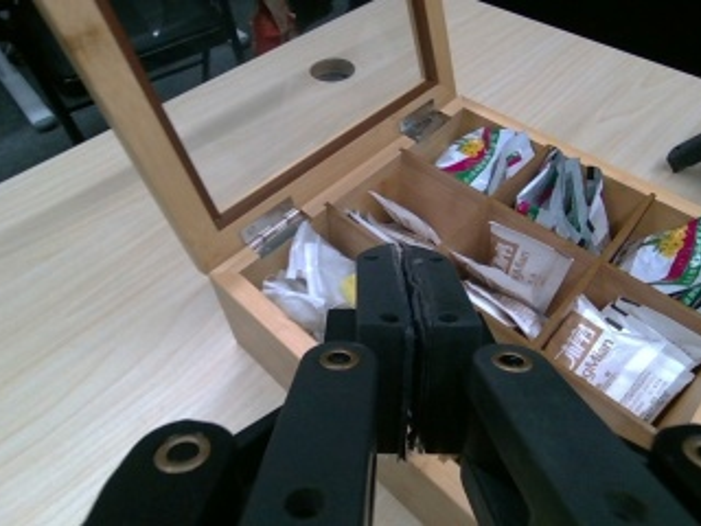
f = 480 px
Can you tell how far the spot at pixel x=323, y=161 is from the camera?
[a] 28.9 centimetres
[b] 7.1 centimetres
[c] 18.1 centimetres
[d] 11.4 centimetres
[a]
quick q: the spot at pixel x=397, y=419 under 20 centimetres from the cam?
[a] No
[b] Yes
[b]
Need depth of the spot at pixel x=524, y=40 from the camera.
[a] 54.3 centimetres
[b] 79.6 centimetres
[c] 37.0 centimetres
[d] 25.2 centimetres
[a]
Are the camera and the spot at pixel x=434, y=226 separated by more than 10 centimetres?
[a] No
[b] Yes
[b]
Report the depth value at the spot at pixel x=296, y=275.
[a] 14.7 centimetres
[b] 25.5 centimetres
[b]
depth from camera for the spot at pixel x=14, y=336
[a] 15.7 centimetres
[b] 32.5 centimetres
[b]
